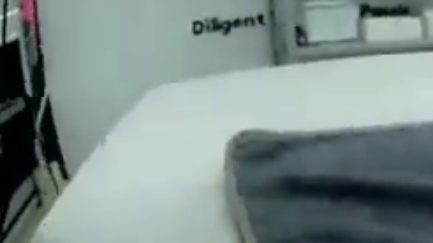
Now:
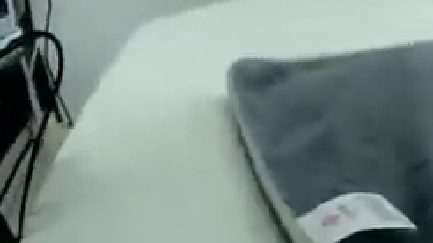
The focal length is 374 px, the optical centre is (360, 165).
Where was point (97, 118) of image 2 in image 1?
[84, 193]
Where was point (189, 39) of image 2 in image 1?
[194, 110]
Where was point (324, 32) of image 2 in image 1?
[340, 110]
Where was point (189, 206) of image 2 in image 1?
out of view
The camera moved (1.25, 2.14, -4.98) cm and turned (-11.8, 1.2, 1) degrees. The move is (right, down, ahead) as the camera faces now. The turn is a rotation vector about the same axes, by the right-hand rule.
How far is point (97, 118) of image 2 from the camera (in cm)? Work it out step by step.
In image 1: (84, 193)
Lens distortion: too large to triangulate
Estimated depth: about 35.2 cm
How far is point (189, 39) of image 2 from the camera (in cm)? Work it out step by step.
In image 1: (194, 110)
Lens distortion: too large to triangulate
Estimated depth: about 60.4 cm
